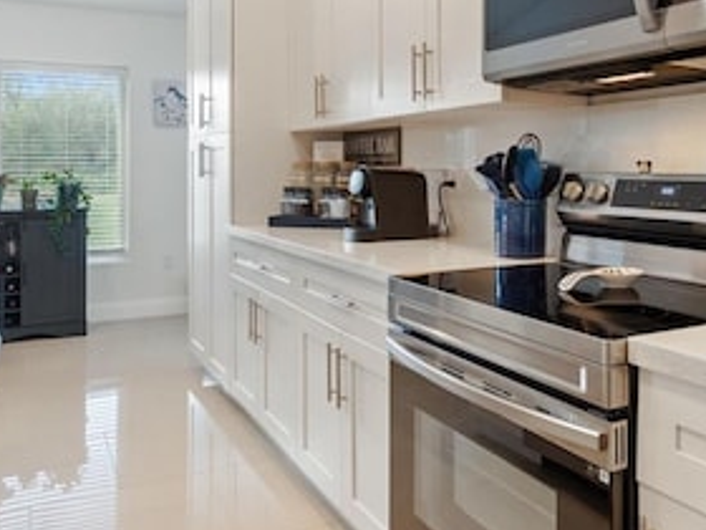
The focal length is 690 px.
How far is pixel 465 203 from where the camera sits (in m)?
2.59

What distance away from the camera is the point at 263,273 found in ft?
9.62

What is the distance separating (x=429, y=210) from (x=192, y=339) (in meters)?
2.01

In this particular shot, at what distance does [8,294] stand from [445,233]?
3506 mm

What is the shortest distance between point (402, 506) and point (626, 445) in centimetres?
81

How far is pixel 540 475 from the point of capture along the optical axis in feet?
4.26

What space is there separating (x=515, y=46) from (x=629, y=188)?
478mm

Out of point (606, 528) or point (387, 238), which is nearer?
point (606, 528)

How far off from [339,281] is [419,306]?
0.58 m

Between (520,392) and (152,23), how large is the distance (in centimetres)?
509

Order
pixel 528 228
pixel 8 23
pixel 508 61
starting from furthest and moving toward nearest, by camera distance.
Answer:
pixel 8 23 → pixel 528 228 → pixel 508 61

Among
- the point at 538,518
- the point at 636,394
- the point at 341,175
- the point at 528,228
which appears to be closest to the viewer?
the point at 636,394

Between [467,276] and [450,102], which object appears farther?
[450,102]

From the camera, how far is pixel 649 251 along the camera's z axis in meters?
1.71

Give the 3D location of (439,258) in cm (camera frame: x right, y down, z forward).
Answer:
(27, -3, 212)

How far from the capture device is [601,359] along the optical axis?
44.0 inches

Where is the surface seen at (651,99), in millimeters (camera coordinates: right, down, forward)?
(803, -444, 1752)

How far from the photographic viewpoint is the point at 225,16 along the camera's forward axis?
333 centimetres

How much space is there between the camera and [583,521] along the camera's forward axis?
1199 millimetres

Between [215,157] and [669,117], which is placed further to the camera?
[215,157]

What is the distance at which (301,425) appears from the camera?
2592 millimetres

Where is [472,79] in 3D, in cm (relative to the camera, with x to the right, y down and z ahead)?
(36, -55, 196)

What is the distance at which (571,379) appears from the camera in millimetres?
1181
